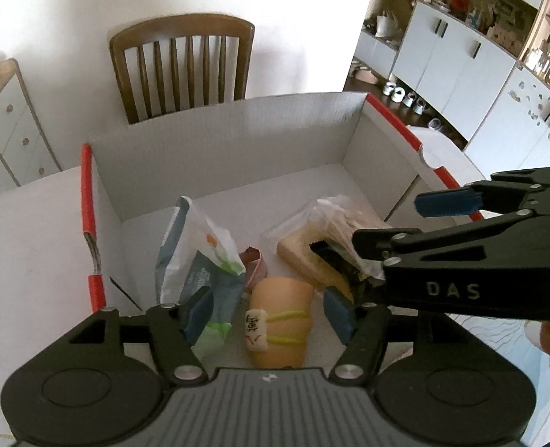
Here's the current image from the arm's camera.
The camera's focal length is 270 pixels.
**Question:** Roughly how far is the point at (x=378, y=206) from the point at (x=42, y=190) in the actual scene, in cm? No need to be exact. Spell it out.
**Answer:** forty-two centimetres

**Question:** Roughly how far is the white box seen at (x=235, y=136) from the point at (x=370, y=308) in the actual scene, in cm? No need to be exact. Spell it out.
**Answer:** nineteen centimetres

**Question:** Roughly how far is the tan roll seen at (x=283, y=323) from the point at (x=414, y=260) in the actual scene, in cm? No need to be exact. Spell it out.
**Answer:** ten centimetres

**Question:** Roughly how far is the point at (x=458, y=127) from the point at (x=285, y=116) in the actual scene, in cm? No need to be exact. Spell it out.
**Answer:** two hundred thirteen centimetres

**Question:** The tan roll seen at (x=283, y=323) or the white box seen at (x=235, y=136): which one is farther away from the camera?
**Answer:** the white box

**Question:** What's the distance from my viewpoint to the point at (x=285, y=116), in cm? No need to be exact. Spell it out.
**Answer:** twenty-four centimetres

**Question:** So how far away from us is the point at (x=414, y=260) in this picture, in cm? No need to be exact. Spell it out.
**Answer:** nine centimetres

